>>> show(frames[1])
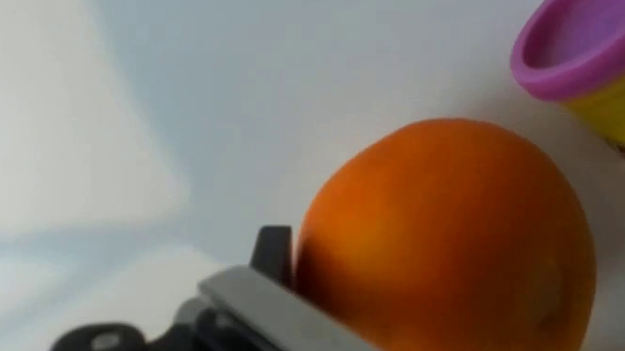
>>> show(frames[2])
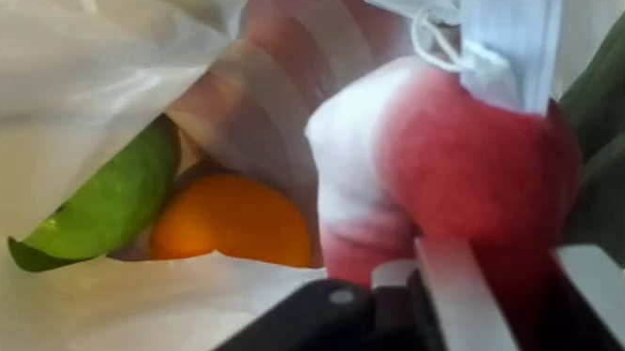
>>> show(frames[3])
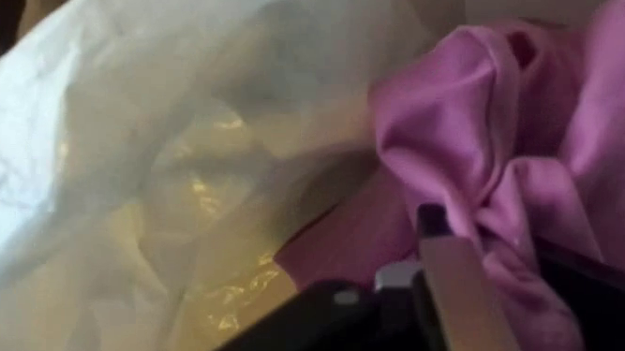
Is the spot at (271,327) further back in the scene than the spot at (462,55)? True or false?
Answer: false
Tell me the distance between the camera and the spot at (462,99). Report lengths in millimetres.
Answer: In this image, the depth of the spot at (462,99) is roughly 145 millimetres.
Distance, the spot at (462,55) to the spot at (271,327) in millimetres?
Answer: A string stretched from the spot at (462,55) to the spot at (271,327) would measure 76 millimetres.
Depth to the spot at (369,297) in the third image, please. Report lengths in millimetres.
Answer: In camera coordinates, the spot at (369,297) in the third image has a depth of 118 millimetres.
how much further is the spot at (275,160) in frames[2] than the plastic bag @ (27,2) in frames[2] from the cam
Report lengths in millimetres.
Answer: The depth offset of the spot at (275,160) in frames[2] relative to the plastic bag @ (27,2) in frames[2] is 114 millimetres.
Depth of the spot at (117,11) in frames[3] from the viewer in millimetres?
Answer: The camera sees the spot at (117,11) in frames[3] at a depth of 145 millimetres.
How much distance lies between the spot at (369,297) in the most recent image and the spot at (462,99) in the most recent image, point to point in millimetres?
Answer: The direct distance between the spot at (369,297) in the most recent image and the spot at (462,99) in the most recent image works out to 51 millimetres.
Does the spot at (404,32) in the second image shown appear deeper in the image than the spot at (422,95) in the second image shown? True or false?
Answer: true
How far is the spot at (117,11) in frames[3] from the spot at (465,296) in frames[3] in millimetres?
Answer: The 3D distance between the spot at (117,11) in frames[3] and the spot at (465,296) in frames[3] comes to 92 millimetres.
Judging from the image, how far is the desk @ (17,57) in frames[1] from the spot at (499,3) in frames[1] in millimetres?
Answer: The distance separating the desk @ (17,57) in frames[1] and the spot at (499,3) in frames[1] is roughly 142 millimetres.
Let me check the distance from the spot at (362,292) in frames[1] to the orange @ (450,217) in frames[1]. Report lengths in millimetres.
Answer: In the real scene, the spot at (362,292) in frames[1] and the orange @ (450,217) in frames[1] are separated by 25 millimetres, point to point.
